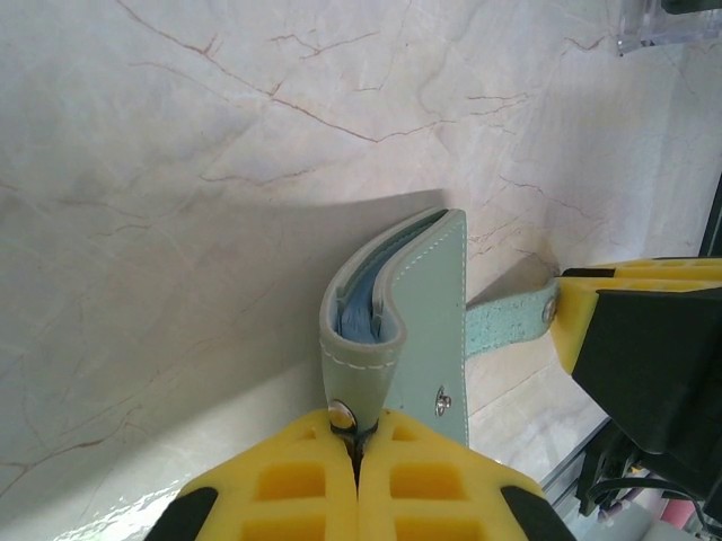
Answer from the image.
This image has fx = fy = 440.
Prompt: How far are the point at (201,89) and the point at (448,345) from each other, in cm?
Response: 9.4 cm

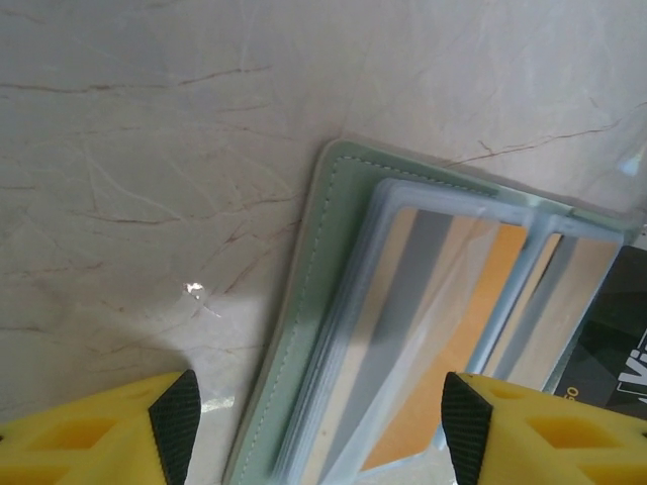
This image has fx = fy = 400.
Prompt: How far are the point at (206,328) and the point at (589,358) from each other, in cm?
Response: 17.4 cm

